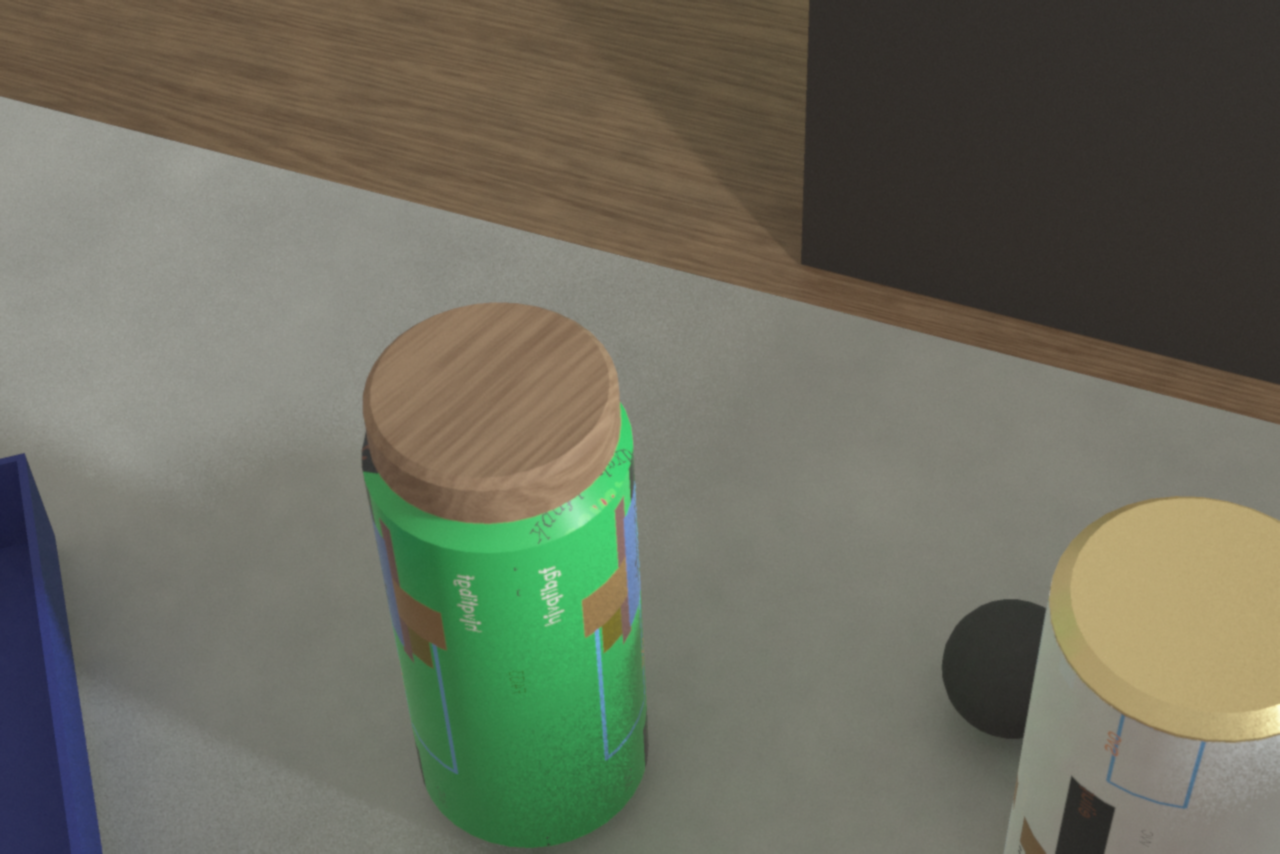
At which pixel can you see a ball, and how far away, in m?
[994,665], 0.567 m

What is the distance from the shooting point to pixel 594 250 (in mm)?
726

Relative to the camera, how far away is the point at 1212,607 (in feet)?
1.535

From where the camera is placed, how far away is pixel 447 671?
515mm

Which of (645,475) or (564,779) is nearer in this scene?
(564,779)

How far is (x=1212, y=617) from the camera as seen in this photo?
0.466 m

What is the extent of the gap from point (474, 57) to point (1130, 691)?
5.747 ft

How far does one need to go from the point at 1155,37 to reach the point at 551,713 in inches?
47.67

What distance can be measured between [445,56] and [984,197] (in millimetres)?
617

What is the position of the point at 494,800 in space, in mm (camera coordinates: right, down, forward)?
(-37, 95, 552)

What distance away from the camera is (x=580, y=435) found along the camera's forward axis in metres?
0.471

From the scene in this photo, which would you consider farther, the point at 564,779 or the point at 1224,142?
the point at 1224,142

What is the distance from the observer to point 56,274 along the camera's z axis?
72.6 centimetres

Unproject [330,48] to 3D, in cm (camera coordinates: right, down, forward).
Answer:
(-30.6, -37.4, 215.2)

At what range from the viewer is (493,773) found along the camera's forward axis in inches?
21.34

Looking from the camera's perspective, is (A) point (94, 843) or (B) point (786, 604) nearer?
(A) point (94, 843)

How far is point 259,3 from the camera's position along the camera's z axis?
2205 mm

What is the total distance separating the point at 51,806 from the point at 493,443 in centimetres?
19.3
